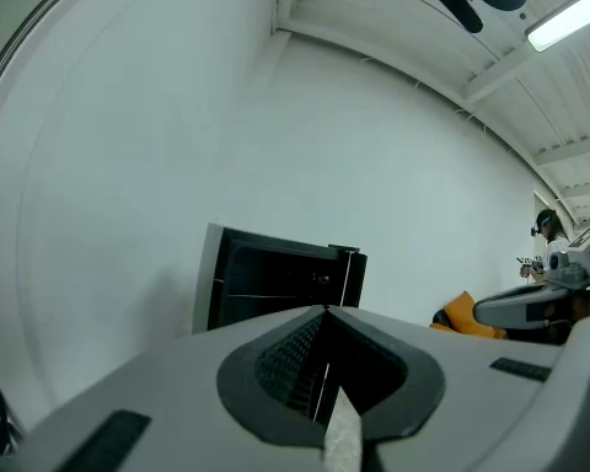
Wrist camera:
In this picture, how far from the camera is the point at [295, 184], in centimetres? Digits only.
116.3
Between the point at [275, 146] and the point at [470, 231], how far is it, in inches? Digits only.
72.2
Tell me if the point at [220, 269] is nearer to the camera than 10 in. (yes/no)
No.
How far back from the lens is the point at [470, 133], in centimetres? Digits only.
125.7
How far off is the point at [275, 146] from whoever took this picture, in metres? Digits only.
1.139
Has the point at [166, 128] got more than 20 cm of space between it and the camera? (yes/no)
Yes.
